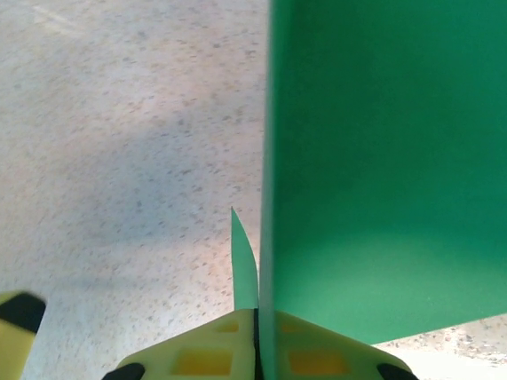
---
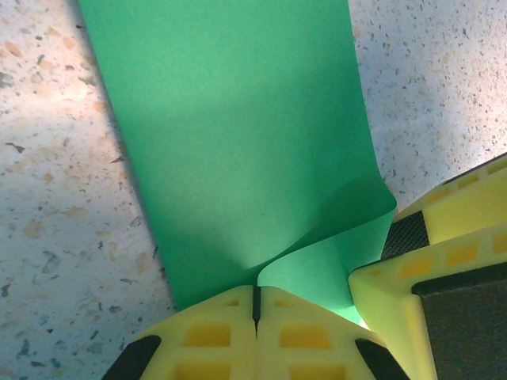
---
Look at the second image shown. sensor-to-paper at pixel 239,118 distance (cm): 9.7
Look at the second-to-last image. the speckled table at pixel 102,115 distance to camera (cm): 32.4
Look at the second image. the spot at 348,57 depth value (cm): 12.2
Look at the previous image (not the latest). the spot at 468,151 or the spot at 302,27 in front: spot at 468,151
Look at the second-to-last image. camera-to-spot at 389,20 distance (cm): 18.2
